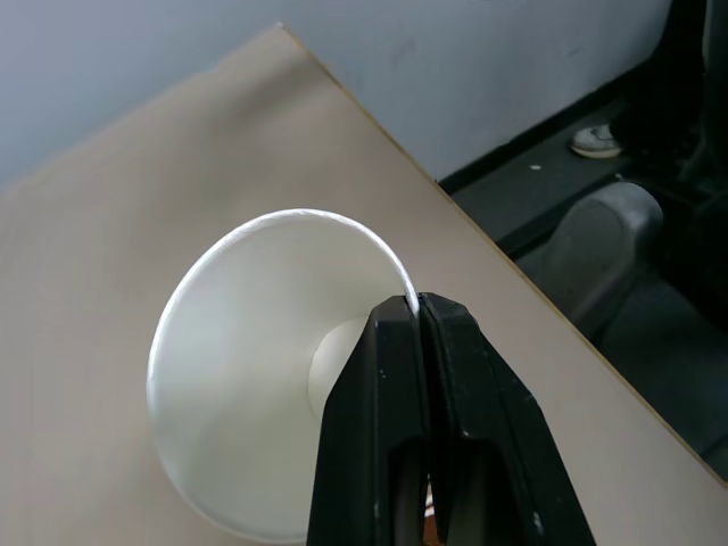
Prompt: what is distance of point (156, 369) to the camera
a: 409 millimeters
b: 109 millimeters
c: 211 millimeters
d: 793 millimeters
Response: b

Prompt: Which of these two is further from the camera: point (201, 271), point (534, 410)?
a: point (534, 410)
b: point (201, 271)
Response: b

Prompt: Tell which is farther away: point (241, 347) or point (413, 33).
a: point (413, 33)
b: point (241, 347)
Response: a

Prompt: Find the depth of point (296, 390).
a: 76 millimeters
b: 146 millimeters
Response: b

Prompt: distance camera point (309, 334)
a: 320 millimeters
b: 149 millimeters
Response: b

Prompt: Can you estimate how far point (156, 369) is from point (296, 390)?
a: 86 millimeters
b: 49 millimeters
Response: b

